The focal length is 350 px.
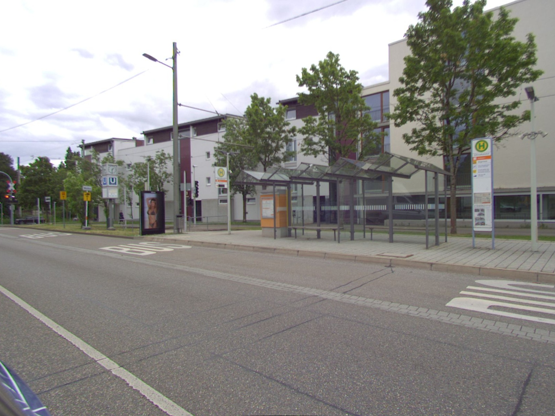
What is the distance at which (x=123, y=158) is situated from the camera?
46.9 metres

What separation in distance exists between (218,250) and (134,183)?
28.7 metres

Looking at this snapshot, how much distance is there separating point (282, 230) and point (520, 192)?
49.2 ft

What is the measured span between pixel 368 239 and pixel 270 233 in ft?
13.7

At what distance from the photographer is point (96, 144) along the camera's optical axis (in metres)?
48.5

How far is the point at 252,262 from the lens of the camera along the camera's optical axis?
32.4ft

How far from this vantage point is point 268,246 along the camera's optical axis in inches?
468

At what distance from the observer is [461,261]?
7.79 m

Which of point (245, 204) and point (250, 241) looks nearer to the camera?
point (250, 241)

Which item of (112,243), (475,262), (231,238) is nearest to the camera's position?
(475,262)

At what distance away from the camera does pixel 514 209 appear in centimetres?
1996

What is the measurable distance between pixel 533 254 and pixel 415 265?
310cm

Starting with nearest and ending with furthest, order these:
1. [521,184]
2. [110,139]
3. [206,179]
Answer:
[521,184] → [206,179] → [110,139]

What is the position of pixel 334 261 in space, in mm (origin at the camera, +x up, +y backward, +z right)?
(-1422, -9504, 1586)

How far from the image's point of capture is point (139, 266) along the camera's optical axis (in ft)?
32.0

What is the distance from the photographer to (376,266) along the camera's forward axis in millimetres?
8553

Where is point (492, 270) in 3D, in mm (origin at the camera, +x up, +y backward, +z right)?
(-1257, -7049, 4444)

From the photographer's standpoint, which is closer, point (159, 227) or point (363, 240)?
point (363, 240)

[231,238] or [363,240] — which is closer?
[363,240]

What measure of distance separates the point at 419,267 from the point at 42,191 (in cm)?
5990

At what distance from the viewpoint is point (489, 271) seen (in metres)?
7.09

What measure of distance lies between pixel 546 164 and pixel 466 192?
14.6ft

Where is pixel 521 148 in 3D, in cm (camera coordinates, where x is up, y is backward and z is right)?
(354, -2065, 1480)
